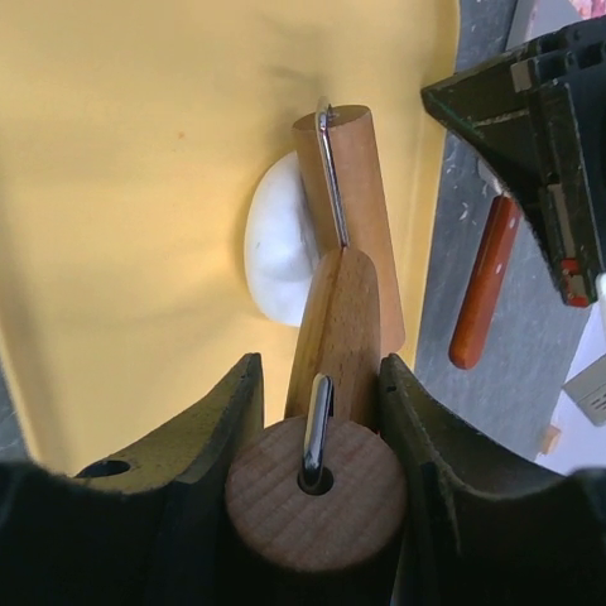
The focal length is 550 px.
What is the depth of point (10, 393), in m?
0.176
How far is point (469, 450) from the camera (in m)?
0.083
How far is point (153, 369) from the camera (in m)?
0.221
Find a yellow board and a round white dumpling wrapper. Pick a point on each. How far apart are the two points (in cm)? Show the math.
Yellow board: pixel (111, 107), depth ≈ 17.0 cm
Round white dumpling wrapper: pixel (279, 234), depth ≈ 22.1 cm
Offset in the image plane ≈ 5.9 cm
Depth offset = 22.1 - 17.0 = 5.1 cm
Straight-line distance = sqrt(offset in the image plane^2 + depth offset^2) = sqrt(5.9^2 + 5.1^2) = 7.8 cm
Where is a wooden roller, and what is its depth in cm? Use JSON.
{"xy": [354, 142], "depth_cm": 19.4}
